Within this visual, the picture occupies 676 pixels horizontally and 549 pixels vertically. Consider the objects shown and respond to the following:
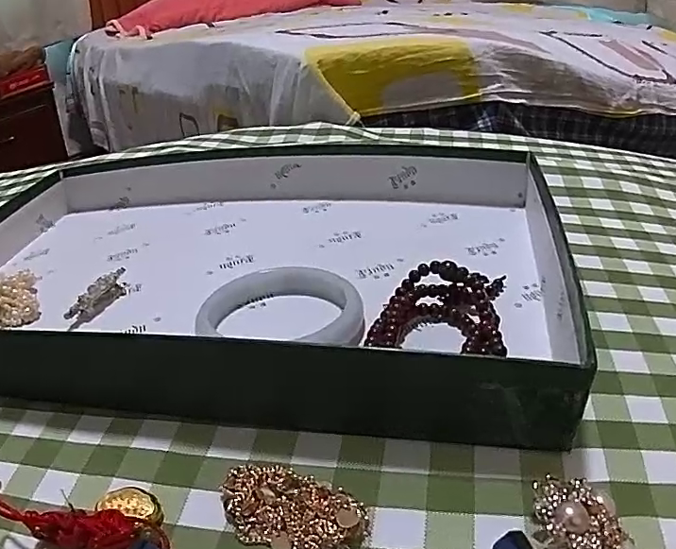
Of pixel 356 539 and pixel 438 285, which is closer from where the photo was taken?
pixel 356 539

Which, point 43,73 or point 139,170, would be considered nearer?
point 139,170

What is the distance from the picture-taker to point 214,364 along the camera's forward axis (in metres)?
0.18

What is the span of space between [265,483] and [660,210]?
326mm

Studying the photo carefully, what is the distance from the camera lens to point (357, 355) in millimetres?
167

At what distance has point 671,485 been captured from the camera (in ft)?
0.51

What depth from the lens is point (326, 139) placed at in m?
0.54

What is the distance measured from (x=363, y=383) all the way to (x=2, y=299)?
0.21 m

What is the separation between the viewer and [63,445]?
0.19 m

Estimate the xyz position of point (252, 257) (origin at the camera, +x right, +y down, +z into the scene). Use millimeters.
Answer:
(-45, -9, 304)

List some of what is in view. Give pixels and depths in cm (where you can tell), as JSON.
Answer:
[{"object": "bed", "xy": [418, 58], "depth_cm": 64.6}, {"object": "dark nightstand", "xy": [3, 133], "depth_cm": 190.5}, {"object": "pale bangle", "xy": [281, 317]}, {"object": "gold coin", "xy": [133, 505], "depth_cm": 15.6}]

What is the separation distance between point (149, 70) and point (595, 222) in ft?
3.43

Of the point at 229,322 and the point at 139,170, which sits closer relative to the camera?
the point at 229,322

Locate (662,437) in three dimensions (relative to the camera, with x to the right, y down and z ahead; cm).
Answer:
(11.4, 5.1, 17.3)

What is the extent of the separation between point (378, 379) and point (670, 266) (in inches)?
8.16

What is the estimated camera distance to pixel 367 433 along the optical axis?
0.604 feet

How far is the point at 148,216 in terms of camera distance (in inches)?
14.72

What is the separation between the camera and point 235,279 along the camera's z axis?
0.935ft
